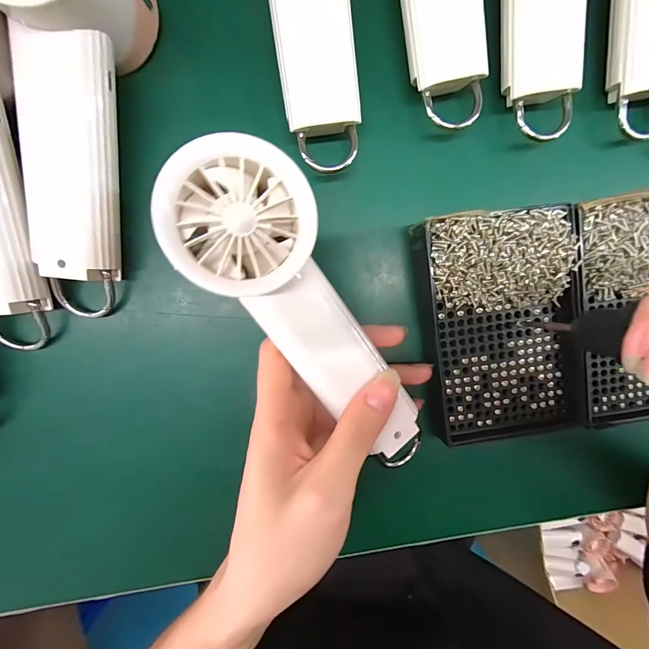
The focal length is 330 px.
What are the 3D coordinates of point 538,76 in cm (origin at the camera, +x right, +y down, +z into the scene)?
(11.9, -13.8, 18.1)

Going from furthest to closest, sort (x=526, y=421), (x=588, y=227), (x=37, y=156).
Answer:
(x=526, y=421)
(x=588, y=227)
(x=37, y=156)

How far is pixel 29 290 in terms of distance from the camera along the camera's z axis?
176mm

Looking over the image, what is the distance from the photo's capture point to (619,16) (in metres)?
0.182

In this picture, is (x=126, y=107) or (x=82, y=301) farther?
(x=82, y=301)

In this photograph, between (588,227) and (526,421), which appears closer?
(588,227)

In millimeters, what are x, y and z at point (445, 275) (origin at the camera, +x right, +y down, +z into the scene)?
(69, -28, 186)

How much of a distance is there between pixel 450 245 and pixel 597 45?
0.156m

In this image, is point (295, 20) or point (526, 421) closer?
point (295, 20)

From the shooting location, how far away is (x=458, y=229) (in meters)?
0.183

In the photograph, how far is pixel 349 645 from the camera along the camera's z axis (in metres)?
0.221

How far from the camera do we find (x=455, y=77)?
17.9cm

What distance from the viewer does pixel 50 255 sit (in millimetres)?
169

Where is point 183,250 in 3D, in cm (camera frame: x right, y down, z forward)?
(-5.6, -2.9, 12.9)

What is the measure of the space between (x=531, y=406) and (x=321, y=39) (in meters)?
0.243

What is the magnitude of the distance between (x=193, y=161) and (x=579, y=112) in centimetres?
23.3

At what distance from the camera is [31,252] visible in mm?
169

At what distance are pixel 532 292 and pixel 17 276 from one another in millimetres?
285

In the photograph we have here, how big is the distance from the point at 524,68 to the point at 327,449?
229 mm

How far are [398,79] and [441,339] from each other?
16.0 centimetres

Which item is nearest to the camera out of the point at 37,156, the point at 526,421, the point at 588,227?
the point at 37,156

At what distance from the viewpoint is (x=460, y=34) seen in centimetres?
17.6

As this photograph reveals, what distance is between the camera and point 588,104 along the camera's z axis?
0.664ft
